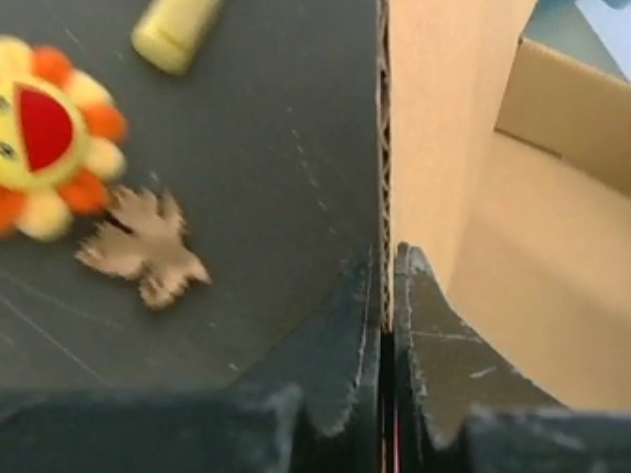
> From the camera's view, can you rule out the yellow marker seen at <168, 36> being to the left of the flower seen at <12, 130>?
yes
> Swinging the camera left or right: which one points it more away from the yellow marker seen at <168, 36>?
right
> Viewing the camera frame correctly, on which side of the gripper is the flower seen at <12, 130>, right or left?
left
